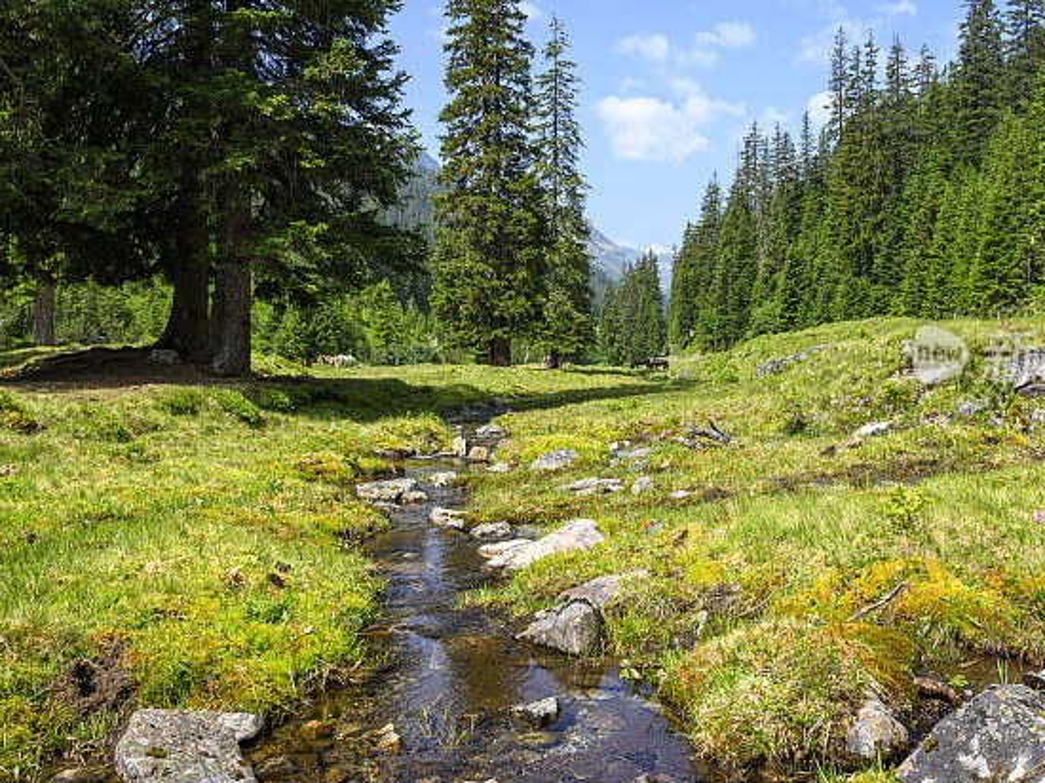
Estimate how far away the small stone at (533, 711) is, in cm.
486.3
